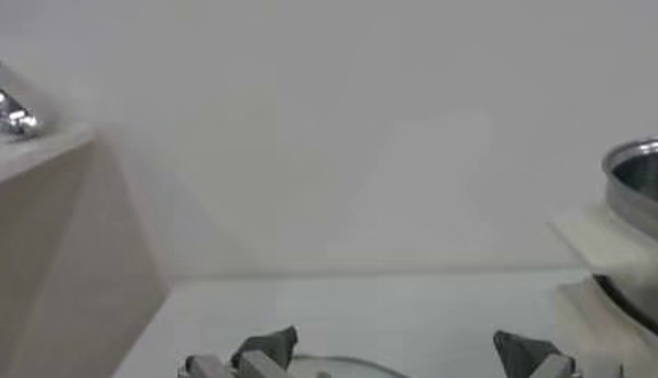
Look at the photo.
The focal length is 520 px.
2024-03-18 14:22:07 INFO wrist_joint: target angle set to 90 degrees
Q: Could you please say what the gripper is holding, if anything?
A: It isn't holding anything.
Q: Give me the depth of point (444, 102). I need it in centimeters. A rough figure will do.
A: 61 centimeters
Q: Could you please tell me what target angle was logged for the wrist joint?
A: 90 degrees
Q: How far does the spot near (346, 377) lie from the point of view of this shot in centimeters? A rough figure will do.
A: 48 centimeters
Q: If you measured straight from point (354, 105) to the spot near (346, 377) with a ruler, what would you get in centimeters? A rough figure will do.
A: 31 centimeters
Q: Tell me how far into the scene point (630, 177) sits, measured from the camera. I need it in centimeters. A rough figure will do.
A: 37 centimeters
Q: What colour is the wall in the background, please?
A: Pale grey or off-white
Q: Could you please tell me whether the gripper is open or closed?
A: The gripper is open, with its two fingers held well apart.
